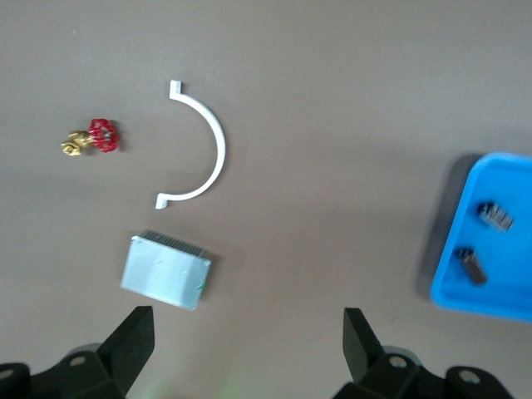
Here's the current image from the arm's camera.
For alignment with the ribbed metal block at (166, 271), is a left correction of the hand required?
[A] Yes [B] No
[A] Yes
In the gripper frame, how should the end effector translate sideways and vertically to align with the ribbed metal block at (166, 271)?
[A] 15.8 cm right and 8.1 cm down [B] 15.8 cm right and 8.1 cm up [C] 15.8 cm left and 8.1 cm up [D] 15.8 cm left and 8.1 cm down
[D] 15.8 cm left and 8.1 cm down
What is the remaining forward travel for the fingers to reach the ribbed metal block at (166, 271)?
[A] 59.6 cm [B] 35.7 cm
[B] 35.7 cm
